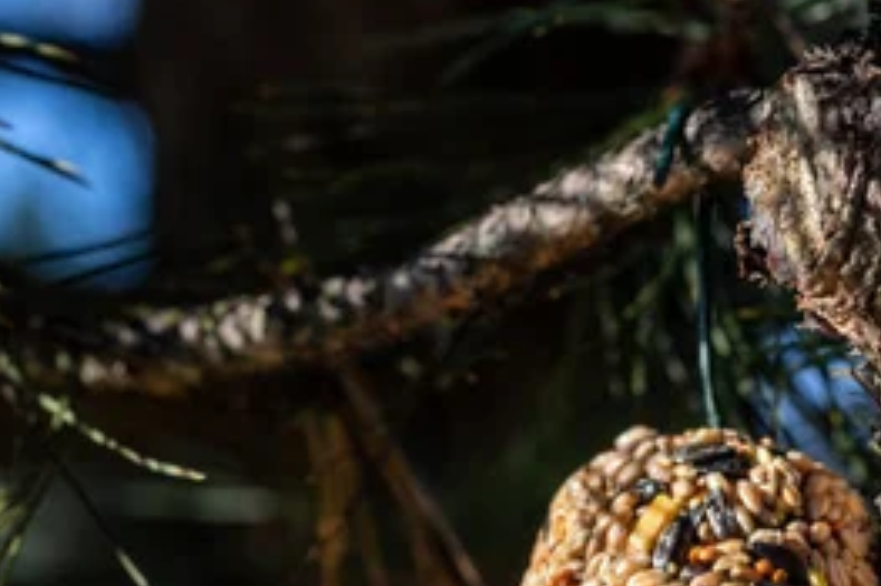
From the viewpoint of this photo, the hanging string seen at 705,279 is 26.2 inches away.
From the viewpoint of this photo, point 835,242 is 22.8 inches away.
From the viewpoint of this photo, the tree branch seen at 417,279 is 26.8 inches away.
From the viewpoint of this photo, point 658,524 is 24.6 inches away.
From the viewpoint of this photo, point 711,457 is 24.9 inches away.
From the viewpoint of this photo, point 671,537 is 24.5 inches away.
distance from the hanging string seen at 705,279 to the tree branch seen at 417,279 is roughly 2.1 inches
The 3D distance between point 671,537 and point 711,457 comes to 0.7 inches.
